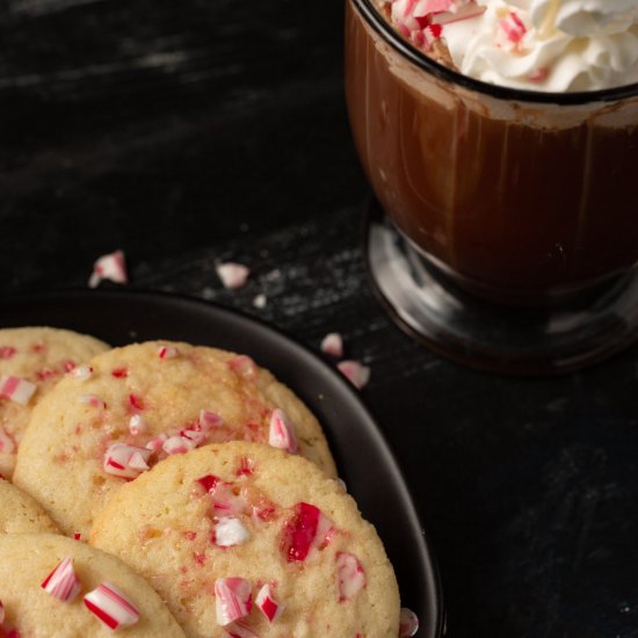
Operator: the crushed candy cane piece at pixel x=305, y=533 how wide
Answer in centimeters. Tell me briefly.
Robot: Looks like 1.0 cm.
